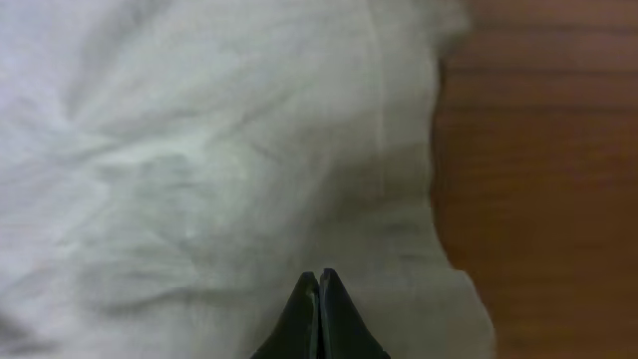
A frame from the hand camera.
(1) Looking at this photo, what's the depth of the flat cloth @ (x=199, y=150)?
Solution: 14.1cm
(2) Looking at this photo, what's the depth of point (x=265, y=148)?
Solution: 13.9cm
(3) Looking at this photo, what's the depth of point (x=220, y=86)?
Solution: 14.6cm
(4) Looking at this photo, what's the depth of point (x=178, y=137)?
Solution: 14.4cm
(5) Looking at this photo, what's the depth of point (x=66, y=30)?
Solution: 16.2cm
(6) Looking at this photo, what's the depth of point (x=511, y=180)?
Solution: 12.3cm
